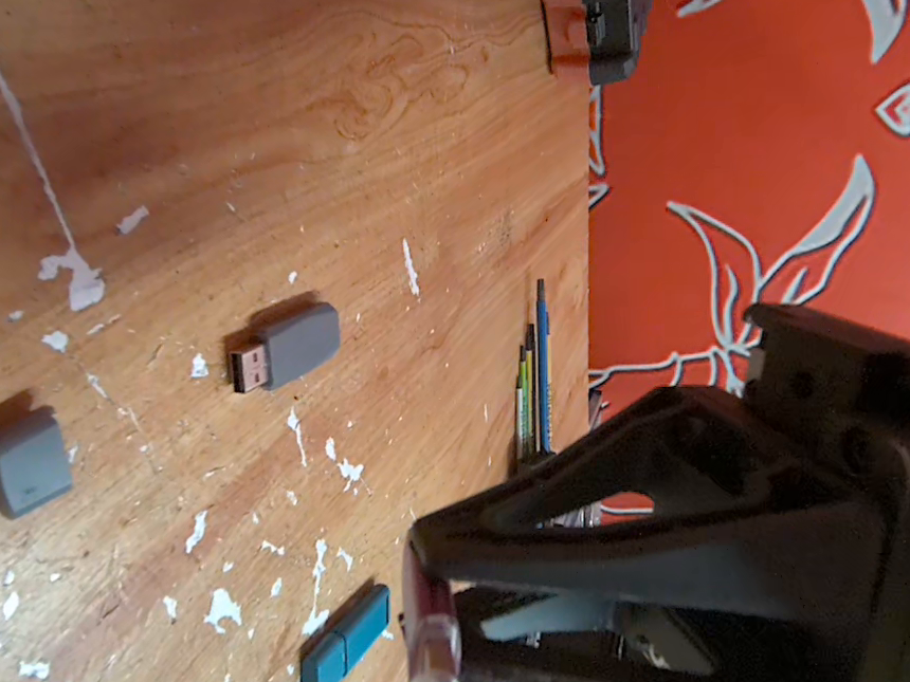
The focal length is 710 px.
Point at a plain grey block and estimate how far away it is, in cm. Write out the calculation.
Location: (21, 455)
Edges: (9, 424), (41, 505)
Size in pixels = √((41 − 9)² + (505 − 424)²) = 87 px
Real size ≈ 1.7 cm
Distance = focal length × real size ÷ size in pixels = 710 × 1.7 ÷ 87 = 13.9 cm
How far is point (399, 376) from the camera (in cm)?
31.4
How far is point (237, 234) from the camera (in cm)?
20.5
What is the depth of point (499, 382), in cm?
44.9
